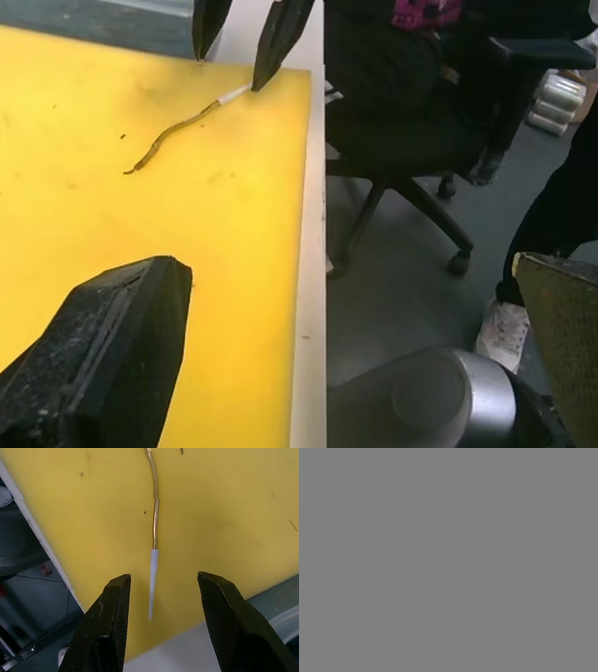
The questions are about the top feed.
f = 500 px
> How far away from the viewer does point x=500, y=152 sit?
I'd say 96.3 cm.
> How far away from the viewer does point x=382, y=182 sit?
I'd say 111.0 cm.
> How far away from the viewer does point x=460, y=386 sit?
I'd say 32.7 cm.
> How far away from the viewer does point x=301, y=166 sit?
I'd say 29.3 cm.
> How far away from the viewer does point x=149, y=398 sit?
I'd say 7.3 cm.
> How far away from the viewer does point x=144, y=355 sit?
I'd say 7.1 cm.
